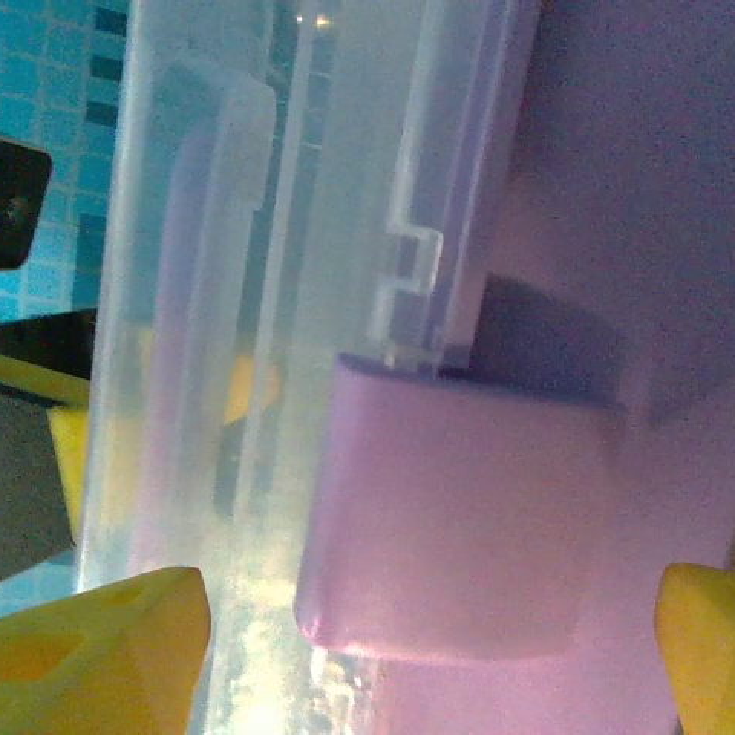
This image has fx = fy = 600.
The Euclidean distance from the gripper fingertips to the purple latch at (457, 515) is 1.3 cm.
